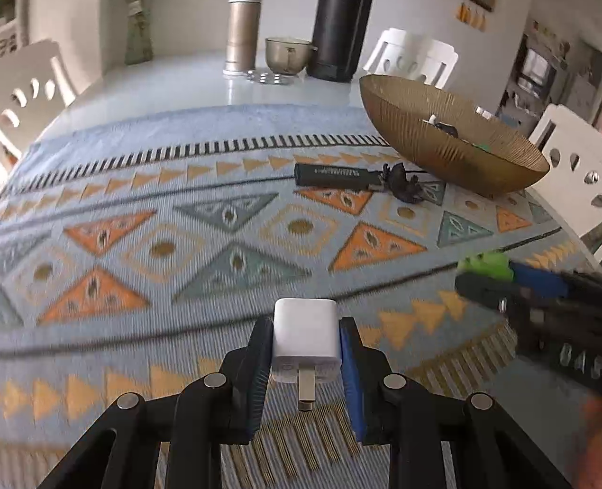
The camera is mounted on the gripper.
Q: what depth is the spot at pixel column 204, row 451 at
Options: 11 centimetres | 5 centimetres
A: 5 centimetres
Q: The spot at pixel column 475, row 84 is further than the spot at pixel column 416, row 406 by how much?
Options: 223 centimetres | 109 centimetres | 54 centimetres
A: 109 centimetres
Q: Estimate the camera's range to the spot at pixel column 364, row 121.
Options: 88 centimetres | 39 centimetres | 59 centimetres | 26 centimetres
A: 39 centimetres
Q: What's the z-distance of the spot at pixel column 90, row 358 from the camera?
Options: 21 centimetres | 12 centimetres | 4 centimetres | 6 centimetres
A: 12 centimetres
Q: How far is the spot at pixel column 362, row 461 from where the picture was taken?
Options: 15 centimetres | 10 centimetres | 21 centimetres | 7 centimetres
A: 10 centimetres
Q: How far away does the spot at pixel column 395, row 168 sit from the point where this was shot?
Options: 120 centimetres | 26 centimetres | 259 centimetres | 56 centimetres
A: 26 centimetres
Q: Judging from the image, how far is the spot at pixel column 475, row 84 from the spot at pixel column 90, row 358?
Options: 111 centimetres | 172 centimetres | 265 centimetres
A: 172 centimetres
